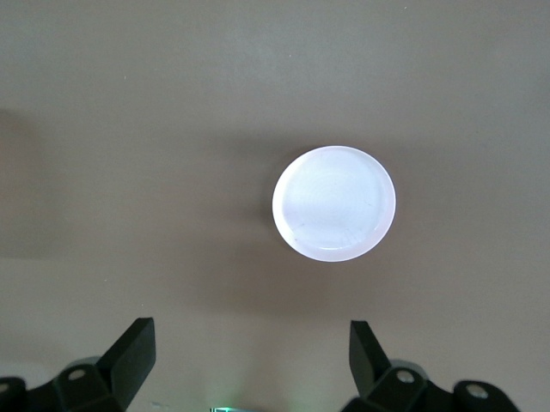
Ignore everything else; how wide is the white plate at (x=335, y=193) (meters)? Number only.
0.19
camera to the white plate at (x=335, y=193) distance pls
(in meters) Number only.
0.52
